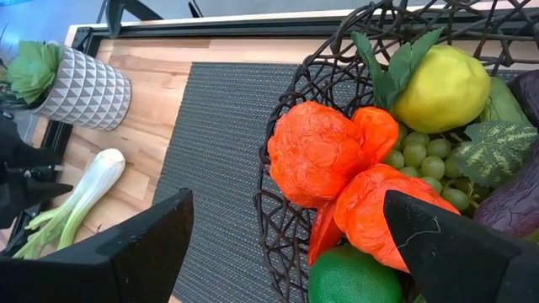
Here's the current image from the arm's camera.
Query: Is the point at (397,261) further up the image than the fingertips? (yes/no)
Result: No.
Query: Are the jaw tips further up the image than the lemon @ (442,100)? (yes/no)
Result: No.
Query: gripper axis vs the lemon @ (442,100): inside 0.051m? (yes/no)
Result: No.
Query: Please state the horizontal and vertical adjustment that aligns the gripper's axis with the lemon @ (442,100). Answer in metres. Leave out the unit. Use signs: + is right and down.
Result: [0.119, -0.022]
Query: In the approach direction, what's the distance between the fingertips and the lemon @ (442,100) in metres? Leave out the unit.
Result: 0.107
